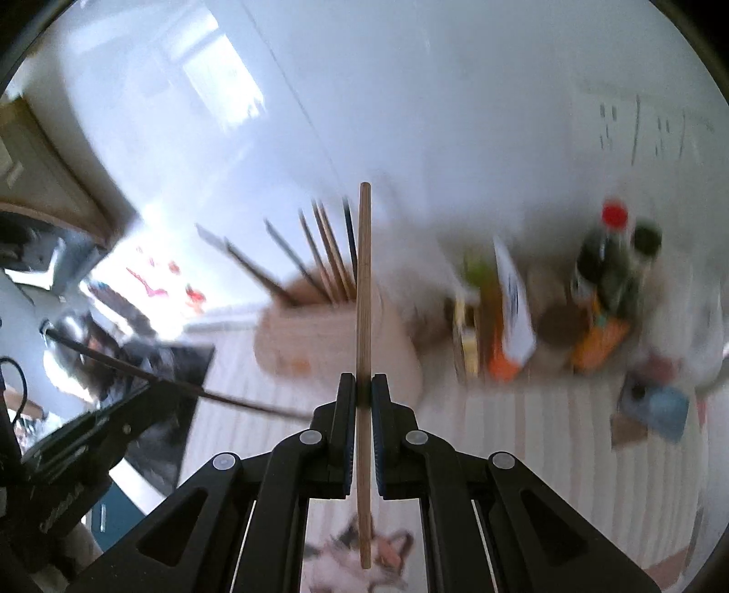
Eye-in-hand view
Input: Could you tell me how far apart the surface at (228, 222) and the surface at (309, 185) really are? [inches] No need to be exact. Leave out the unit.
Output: 6
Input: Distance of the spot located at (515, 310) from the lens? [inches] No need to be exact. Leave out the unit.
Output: 10
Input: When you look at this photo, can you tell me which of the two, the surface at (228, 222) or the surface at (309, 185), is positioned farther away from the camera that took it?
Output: surface at (228, 222)
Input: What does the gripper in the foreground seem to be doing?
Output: Holding a thin wooden stick upright
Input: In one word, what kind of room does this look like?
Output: Kitchen
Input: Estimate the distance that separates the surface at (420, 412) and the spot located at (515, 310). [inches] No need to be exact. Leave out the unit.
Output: 8
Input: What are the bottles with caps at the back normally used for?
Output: They are normally used for storing and pouring liquids.
